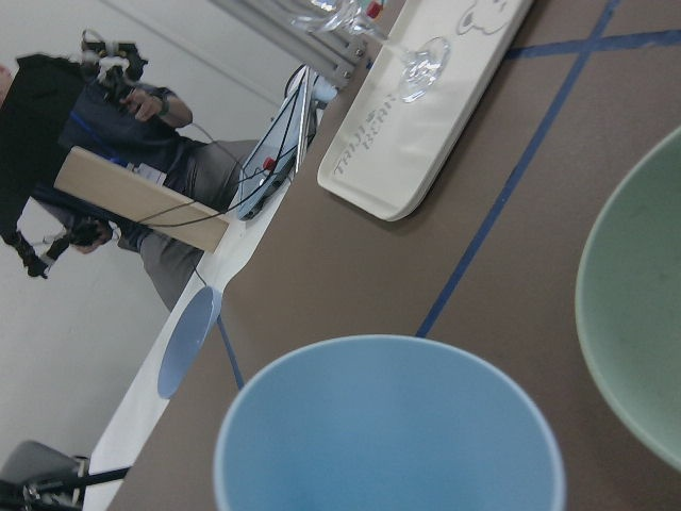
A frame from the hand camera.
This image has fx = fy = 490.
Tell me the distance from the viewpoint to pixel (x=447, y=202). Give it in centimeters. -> 37.8
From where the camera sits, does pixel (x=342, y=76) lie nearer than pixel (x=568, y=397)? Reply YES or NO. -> NO
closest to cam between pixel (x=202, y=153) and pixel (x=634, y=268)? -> pixel (x=634, y=268)
